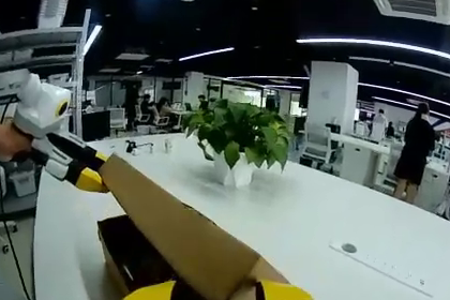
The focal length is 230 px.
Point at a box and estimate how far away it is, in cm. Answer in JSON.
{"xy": [199, 260], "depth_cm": 12.4}
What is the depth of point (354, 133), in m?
4.836
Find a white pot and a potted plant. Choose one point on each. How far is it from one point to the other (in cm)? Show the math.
White pot: pixel (238, 177), depth: about 77.0 cm
Potted plant: pixel (242, 135), depth: about 67.3 cm
Offset across the image: about 12.4 cm
Depth offset = 77.0 - 67.3 = 9.7 cm
Total distance = sqrt(offset across the image^2 + depth offset^2) = sqrt(12.4^2 + 9.7^2) = 15.7 cm
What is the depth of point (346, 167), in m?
2.784
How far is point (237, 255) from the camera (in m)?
0.122
